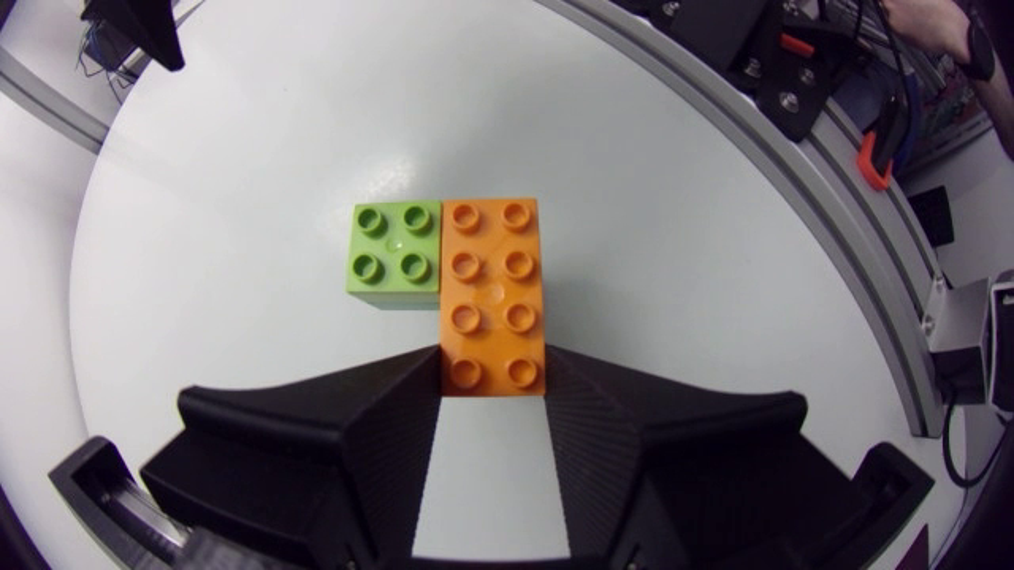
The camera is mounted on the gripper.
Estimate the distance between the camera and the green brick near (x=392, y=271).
11.6cm
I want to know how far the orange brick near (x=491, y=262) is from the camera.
11.6cm
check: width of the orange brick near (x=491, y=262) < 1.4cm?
no
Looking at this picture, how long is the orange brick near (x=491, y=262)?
6.3cm
